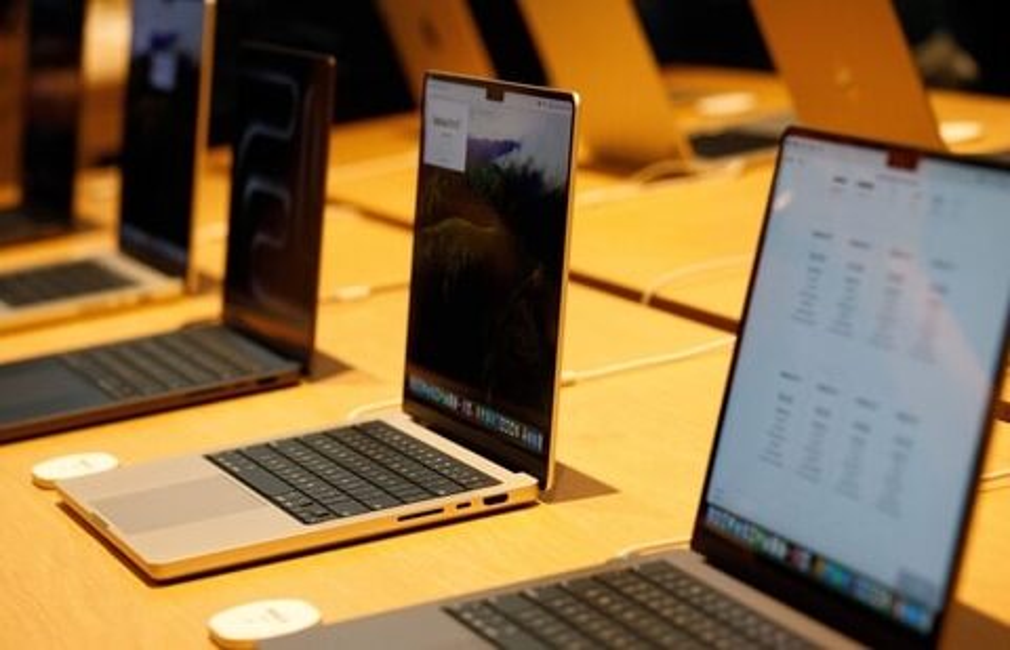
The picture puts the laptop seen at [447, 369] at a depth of 1.55 m.
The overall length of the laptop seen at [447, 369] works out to 0.34 m.
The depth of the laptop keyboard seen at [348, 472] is 1.51 m.
